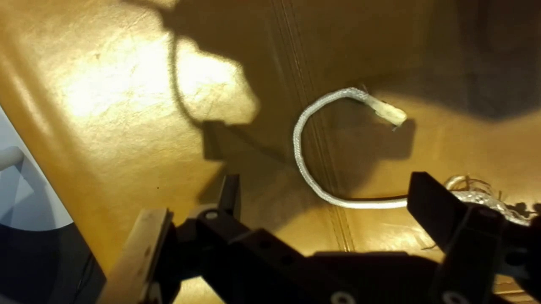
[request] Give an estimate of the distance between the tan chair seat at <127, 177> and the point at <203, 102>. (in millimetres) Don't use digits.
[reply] Eighty-eight millimetres.
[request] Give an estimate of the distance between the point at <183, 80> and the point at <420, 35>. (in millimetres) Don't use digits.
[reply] One hundred sixty-six millimetres.
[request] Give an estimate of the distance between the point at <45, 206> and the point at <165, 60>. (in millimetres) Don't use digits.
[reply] One thousand one hundred sixty-one millimetres.
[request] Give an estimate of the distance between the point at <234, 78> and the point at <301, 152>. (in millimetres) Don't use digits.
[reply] Seventy-five millimetres.
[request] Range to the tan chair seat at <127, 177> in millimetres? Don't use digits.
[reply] Two hundred forty-seven millimetres.
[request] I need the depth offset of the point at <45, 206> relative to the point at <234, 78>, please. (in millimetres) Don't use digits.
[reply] Eight hundred seventy-two millimetres.
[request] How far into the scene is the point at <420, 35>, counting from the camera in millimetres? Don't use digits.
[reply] Two hundred seven millimetres.
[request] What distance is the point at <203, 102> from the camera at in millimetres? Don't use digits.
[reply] Two hundred twenty-nine millimetres.
